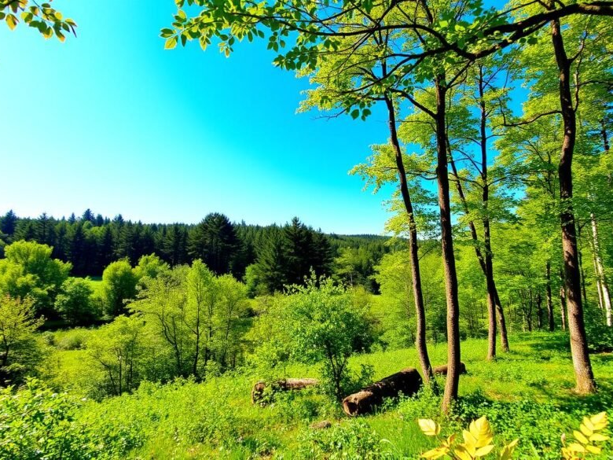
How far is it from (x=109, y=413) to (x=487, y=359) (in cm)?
1669

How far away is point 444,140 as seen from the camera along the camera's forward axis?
23.7 ft

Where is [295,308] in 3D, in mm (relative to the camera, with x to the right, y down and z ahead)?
(-371, 3151, 11033)

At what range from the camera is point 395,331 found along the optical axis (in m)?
28.4

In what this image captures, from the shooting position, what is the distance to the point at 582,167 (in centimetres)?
1297

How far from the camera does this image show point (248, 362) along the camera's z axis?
1484 centimetres

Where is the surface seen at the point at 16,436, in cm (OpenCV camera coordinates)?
(-475, 339, 480)

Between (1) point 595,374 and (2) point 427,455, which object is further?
(1) point 595,374

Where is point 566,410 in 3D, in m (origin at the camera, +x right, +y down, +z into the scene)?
(5.94, 4.12, 5.91)

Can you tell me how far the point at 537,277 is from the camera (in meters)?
17.2

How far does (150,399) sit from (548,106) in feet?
77.5

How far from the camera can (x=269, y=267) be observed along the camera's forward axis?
50.4 metres

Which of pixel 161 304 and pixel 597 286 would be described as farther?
pixel 161 304

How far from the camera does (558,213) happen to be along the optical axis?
719 centimetres

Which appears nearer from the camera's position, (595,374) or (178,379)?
(595,374)

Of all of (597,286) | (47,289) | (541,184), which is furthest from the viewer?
(47,289)

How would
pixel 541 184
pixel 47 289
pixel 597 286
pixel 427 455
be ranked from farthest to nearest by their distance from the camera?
pixel 47 289 > pixel 597 286 > pixel 541 184 > pixel 427 455

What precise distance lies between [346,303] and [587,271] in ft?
73.5

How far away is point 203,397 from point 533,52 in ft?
62.3

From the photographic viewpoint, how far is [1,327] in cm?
2158

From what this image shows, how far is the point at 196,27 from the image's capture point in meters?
2.86

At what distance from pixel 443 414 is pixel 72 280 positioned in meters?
70.0

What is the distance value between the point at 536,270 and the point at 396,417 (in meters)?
15.5
